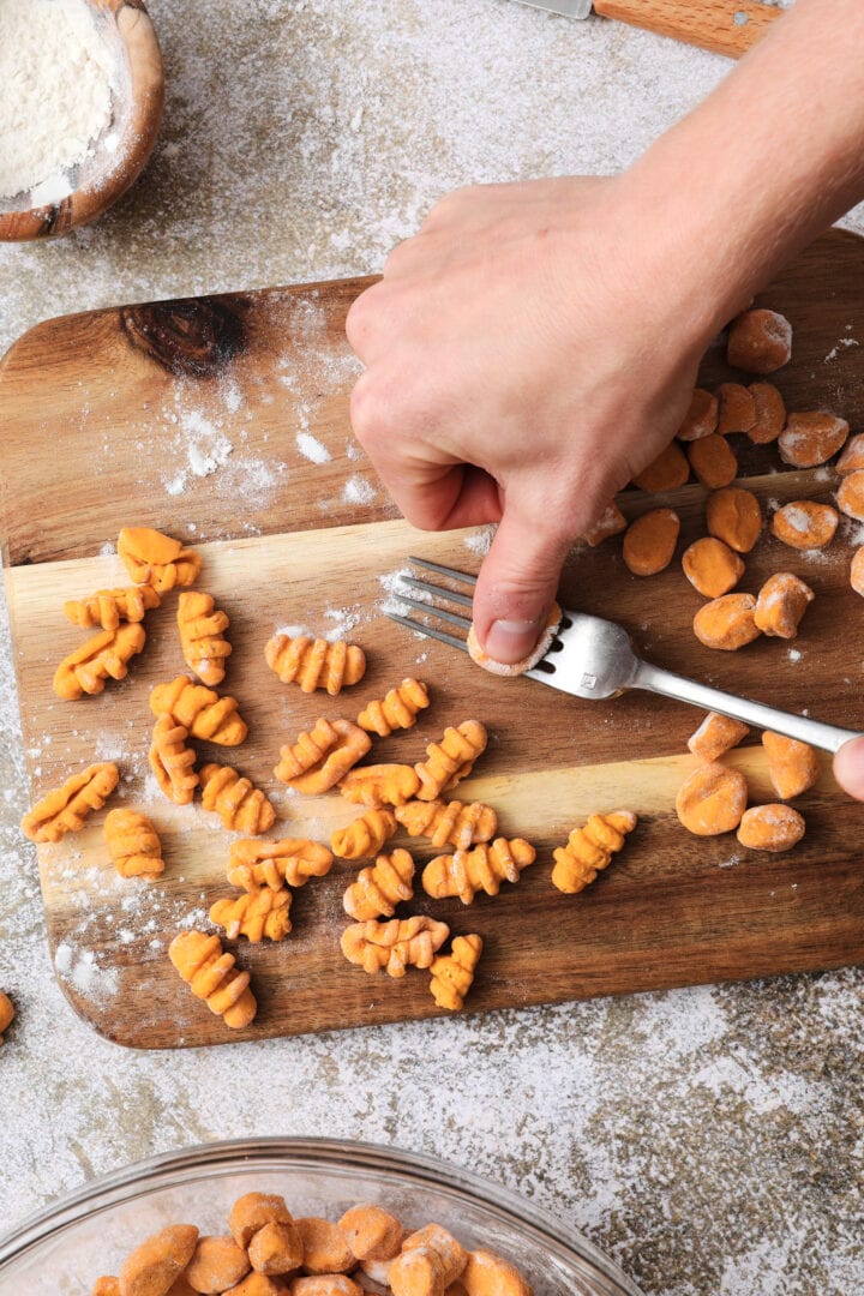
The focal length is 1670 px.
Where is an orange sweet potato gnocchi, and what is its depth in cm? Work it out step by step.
Pixel: (394, 943)
Endpoints: (342, 951), (449, 935)
Apparent span = √((449 - 342)² + (951 - 935)²) = 108 px
True span ≈ 3.4 cm
Depth = focal length × true span / apparent span = 1670 × 3.4 / 108 = 52.6 cm
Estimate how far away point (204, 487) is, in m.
0.553
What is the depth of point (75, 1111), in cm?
57.4
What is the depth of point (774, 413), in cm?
54.4
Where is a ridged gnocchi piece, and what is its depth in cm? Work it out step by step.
Pixel: (315, 663)
Endpoints: (264, 653), (364, 671)
Apparent span = √((364 - 264)² + (671 - 653)²) = 102 px
True span ≈ 3.3 cm
Depth = focal length × true span / apparent span = 1670 × 3.3 / 102 = 54.0 cm
